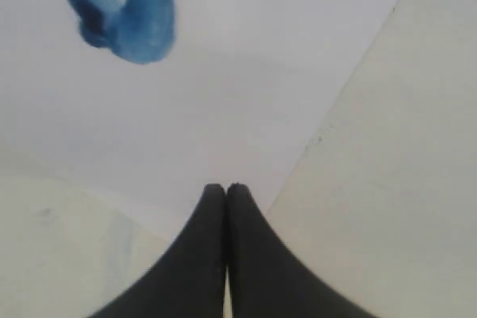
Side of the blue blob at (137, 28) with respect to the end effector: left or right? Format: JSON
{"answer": "left"}

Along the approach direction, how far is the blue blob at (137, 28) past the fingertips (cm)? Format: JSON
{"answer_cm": 6.6}

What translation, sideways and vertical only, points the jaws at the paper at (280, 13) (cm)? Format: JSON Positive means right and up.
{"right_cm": 2.5, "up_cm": 5.0}

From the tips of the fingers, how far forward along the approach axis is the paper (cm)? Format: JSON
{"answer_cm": 7.5}

